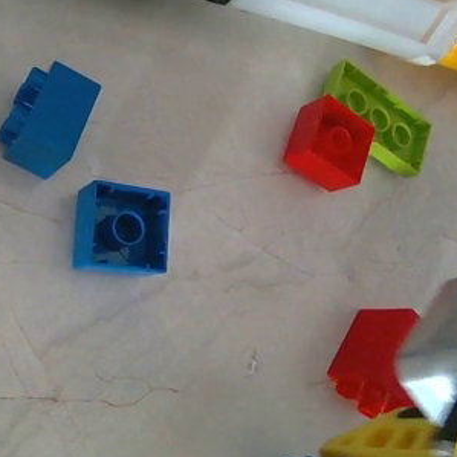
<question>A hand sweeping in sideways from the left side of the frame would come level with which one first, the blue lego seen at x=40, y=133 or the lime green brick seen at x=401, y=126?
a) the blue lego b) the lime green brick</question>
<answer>a</answer>
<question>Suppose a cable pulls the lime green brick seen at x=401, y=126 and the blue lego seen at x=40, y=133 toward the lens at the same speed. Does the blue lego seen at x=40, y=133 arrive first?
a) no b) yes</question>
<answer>b</answer>
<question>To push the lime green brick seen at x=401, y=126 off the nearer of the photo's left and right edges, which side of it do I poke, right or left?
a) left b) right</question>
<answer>a</answer>
